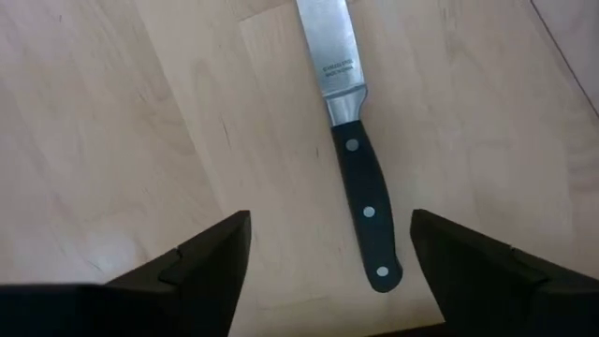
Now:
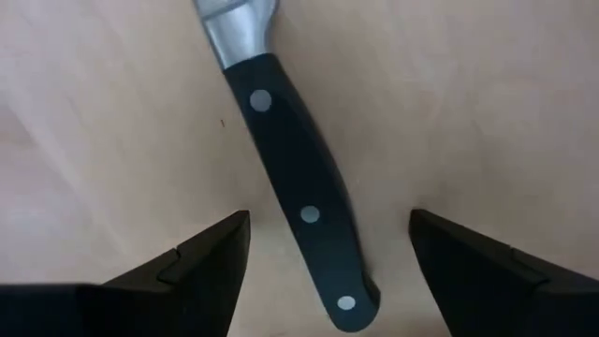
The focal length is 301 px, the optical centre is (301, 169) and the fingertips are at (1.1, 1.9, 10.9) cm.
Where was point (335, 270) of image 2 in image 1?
[378, 249]
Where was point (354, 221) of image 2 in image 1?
[389, 218]
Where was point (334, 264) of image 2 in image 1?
[377, 245]
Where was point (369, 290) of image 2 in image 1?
[397, 265]
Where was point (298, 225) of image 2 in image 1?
[357, 215]
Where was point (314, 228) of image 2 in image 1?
[366, 219]
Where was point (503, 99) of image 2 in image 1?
[487, 154]
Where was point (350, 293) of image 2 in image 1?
[386, 265]
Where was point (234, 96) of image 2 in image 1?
[333, 140]
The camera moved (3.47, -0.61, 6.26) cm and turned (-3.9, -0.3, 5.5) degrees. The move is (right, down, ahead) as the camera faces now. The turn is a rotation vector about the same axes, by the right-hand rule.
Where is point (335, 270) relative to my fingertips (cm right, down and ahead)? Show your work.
In image 1: (378, 249)
Lens distortion: small
Without the rotation = (378, 249) rotated by (3.9, 0.3, -5.5) degrees = (385, 220)
Parallax in x = 385 − 335 = 50 px
Pixels from centre = 385 − 301 = 84 px
Depth = (focal length × move right − pixels from centre × move ahead) ÷ parallax = (301 × 3.47 − 84 × 6.26) ÷ 50 = (1044.47 − 525.84) ÷ 50 = 518.63 ÷ 50 = 10.4 cm
Right of the camera = (x − centre x) × depth ÷ focal length = (335 − 301) × 10.4 ÷ 301 = 1.2 cm
Down from the camera = (y − centre y) × depth ÷ focal length = (270 − 169) × 10.4 ÷ 301 = 3.5 cm
Offset = (right, down, depth) − fingertips = (1.2, 3.5, 10.4) − (1.1, 1.9, 10.9) = (0.1, 1.6, -0.5) cm
Would closing now pinch that exact spot? maybe
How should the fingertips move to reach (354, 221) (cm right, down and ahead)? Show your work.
In image 1: (389, 218)
Lens distortion: small
Without the rotation = (389, 218) rotated by (3.9, 0.3, -5.5) degrees = (393, 189)
Parallax in x = 393 − 354 = 39 px
Pixels from centre = 393 − 301 = 92 px
Depth = (focal length × move right − pixels from centre × move ahead) ÷ parallax = (301 × 3.47 − 92 × 6.26) ÷ 39 = (1044.47 − 575.92) ÷ 39 = 468.55 ÷ 39 = 12.0 cm
Right of the camera = (x − centre x) × depth ÷ focal length = (354 − 301) × 12.0 ÷ 301 = 2.1 cm
Down from the camera = (y − centre y) × depth ÷ focal length = (221 − 169) × 12.0 ÷ 301 = 2.1 cm
Offset = (right, down, depth) − fingertips = (2.1, 2.1, 12.0) − (1.1, 1.9, 10.9) = (1.0, 0.2, 1.1) cm
Would closing now pinch that exact spot? maybe
